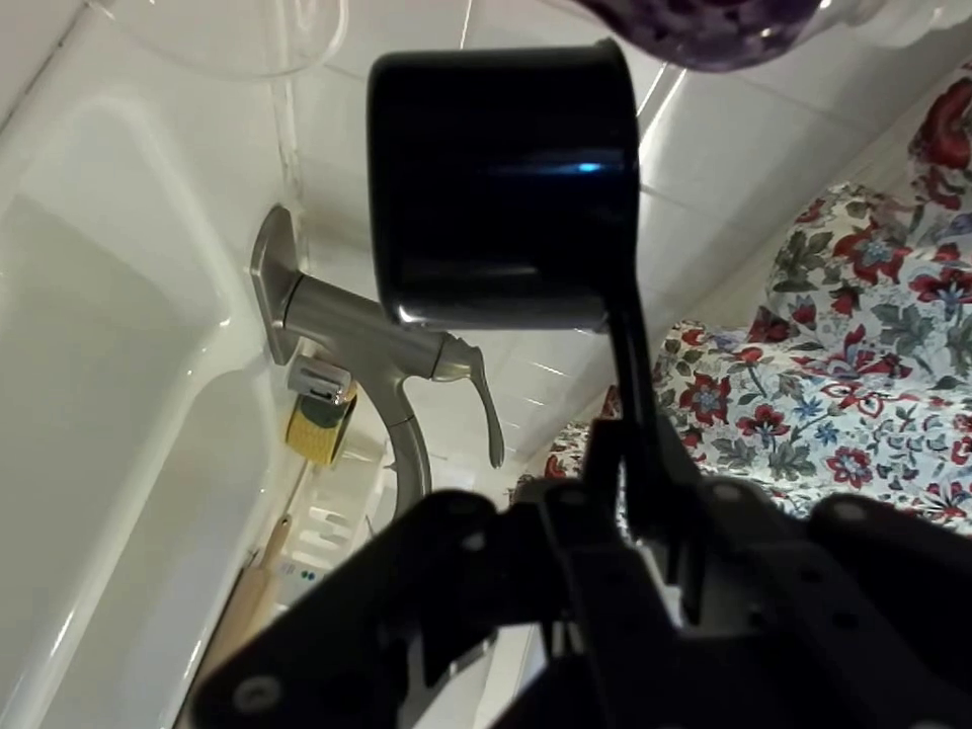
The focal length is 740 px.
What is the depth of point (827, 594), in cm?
9.4
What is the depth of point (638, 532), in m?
0.150
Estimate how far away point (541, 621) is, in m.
0.120
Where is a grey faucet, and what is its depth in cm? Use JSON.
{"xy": [312, 310], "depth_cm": 66.7}
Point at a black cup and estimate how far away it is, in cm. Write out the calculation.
Pixel: (501, 125)
Endpoints: (499, 50), (509, 328)
Size in pixels = √((509 − 499)² + (328 − 50)²) = 278 px
Physical size ≈ 5.9 cm
Distance = focal length × physical size ÷ size in pixels = 740 × 5.9 ÷ 278 = 15.7 cm
